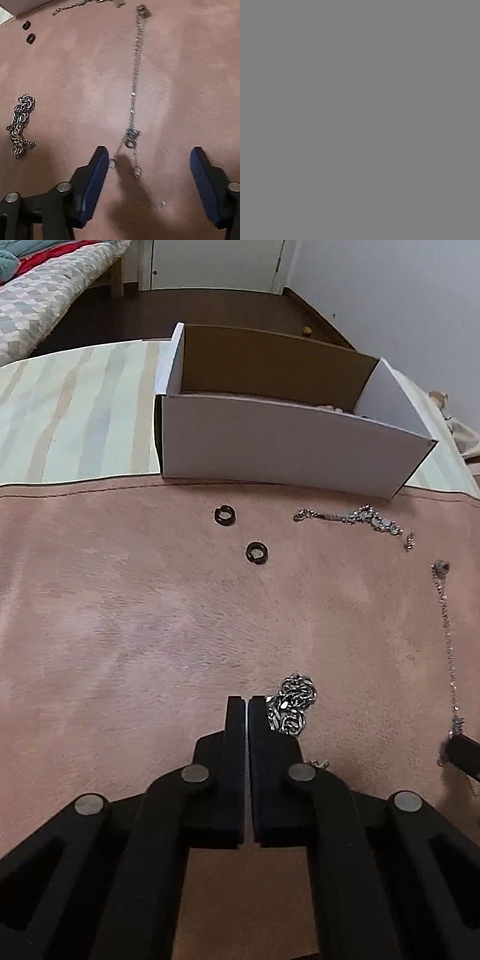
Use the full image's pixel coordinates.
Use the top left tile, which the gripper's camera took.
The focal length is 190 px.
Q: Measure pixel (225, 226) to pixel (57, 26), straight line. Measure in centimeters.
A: 23.0cm
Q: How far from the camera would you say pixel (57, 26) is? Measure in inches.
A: 7.3in
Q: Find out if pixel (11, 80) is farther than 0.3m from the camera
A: no
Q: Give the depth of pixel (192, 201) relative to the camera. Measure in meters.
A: 0.120m
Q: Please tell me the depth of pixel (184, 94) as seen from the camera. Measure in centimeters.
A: 13.3cm
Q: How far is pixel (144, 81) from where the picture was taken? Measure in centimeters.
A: 14.4cm
